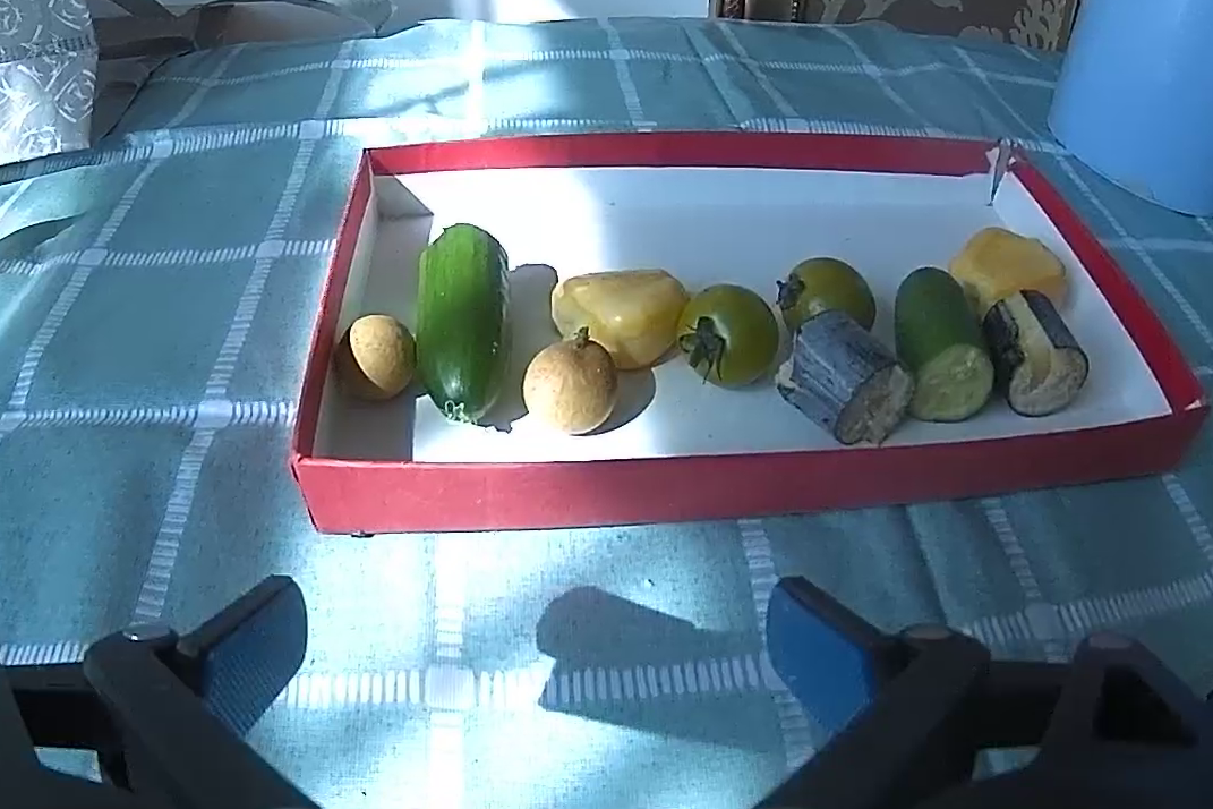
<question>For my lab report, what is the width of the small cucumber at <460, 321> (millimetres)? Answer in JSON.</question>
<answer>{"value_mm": 29}</answer>
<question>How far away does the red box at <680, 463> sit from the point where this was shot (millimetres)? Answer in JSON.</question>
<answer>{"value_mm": 225}</answer>
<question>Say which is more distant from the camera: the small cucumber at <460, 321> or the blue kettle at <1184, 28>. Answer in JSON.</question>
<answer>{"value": "blue kettle"}</answer>
